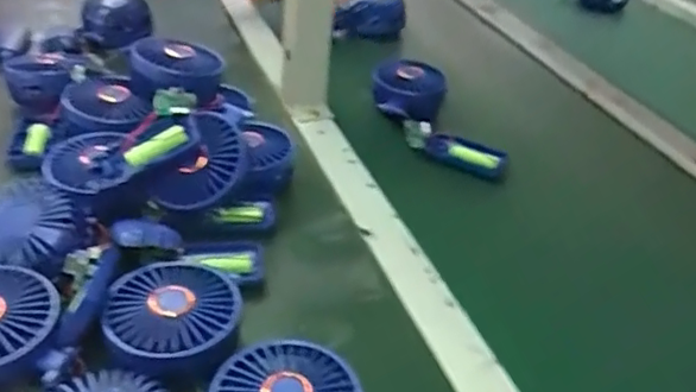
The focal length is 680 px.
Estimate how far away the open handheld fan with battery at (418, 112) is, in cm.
75.5
